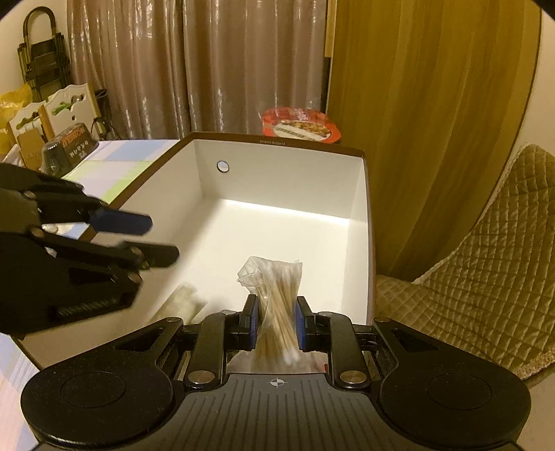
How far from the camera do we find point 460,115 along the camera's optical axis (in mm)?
419

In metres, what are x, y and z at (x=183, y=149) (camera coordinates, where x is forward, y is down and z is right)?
(0.317, -0.121, -0.124)

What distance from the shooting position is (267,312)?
0.127 m

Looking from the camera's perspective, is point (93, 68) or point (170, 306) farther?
point (93, 68)

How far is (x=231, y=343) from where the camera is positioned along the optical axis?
0.289 ft

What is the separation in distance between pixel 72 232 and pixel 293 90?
121.4 cm

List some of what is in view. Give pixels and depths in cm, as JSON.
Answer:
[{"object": "quilted chair", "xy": [486, 260], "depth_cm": 44.1}, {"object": "white wavy rack", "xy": [76, 116], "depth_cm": 90.7}, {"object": "red instant-noodle bowl", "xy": [299, 126], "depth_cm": 40.4}, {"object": "dark container", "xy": [69, 147], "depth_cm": 48.7}]

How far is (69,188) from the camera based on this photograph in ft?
0.438

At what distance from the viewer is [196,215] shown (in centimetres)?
37.3

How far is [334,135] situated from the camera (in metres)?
0.381

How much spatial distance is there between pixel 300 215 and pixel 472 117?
476 millimetres

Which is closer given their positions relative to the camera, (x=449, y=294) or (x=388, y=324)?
(x=388, y=324)

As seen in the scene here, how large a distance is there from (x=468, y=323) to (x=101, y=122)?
1.479 m

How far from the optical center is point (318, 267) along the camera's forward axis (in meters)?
0.310

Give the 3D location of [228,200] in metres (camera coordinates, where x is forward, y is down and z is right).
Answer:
(0.398, -0.062, -0.075)

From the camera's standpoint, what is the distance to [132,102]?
132.5 centimetres

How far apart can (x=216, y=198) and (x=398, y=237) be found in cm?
54.2
